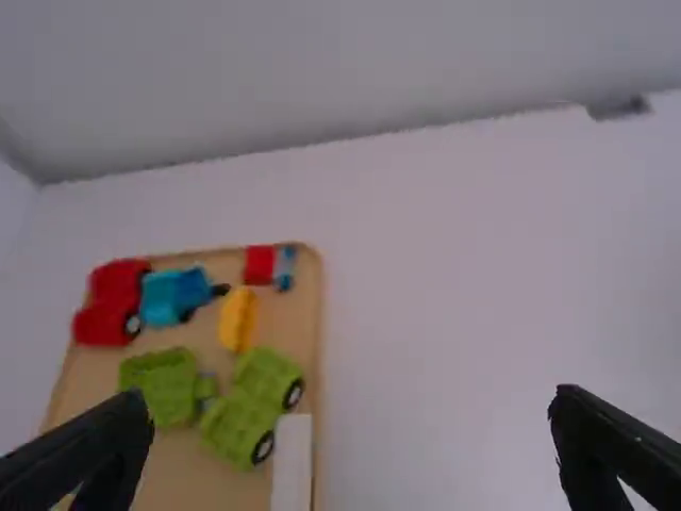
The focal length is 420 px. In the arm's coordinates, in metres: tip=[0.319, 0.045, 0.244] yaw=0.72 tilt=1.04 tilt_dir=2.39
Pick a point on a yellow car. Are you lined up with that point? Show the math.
Yellow car: at (239, 306)
Going straight down, the gripper lands at: (413, 492)
Error right in the picture ≈ -0.146 m
Error up in the picture ≈ 0.153 m
Picture right, in the arm's axes = (cos(yaw), sin(yaw)) = (cos(0.72), sin(0.72)) = (0.752, 0.659)
Picture up, in the arm's axes = (-sin(yaw), cos(yaw)) = (-0.659, 0.752)
Move = error right · picture right + error up · picture up = -0.146 · (0.752, 0.659) + 0.153 · (-0.659, 0.752) = (-0.211, 0.019) m
Goal = tip + move = (0.319, 0.045) + (-0.211, 0.019) = (0.108, 0.064) m
Length of the move = √((-0.211)² + 0.019²) = 0.212 m
Lined up (within 0.02 m)? 0.212 ≥ 0.02, so no
